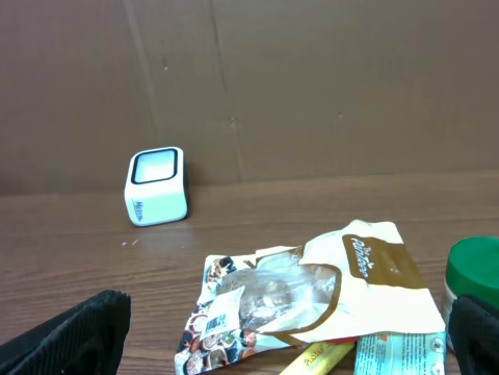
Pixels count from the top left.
For alignment with the snack bag at (x=338, y=288), what lateral step should the arm take?
It comes to 3.8 centimeters to the right.

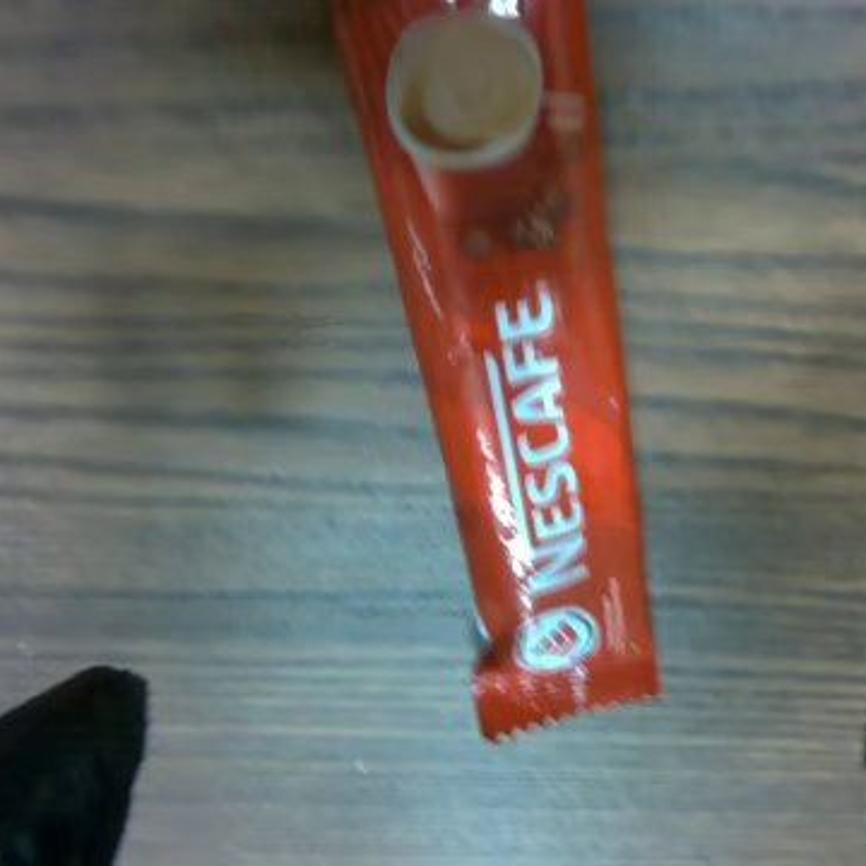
For alignment with the red packet at (x=465, y=70), what lateral step should the arm take?
It comes to 0.5 centimeters to the left.

